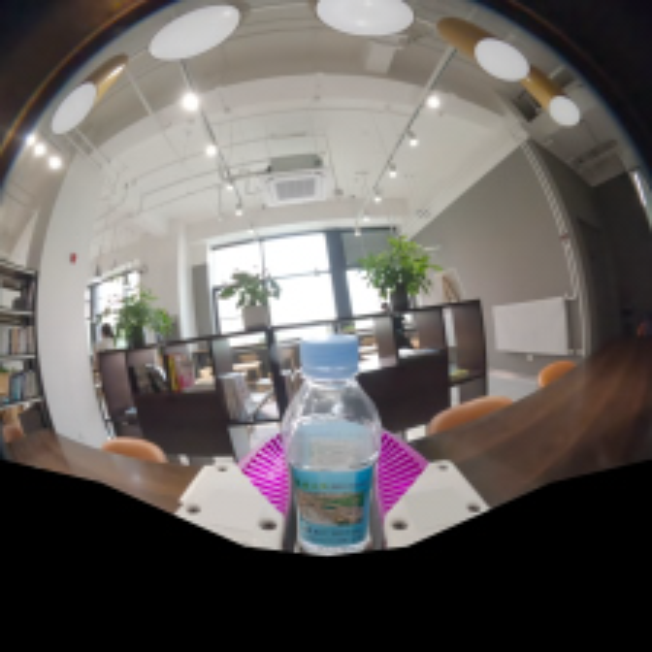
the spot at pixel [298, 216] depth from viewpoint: 5.6 m
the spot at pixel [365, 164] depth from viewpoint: 4.1 m
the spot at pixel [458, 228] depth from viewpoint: 4.0 m
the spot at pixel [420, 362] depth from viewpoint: 1.5 m
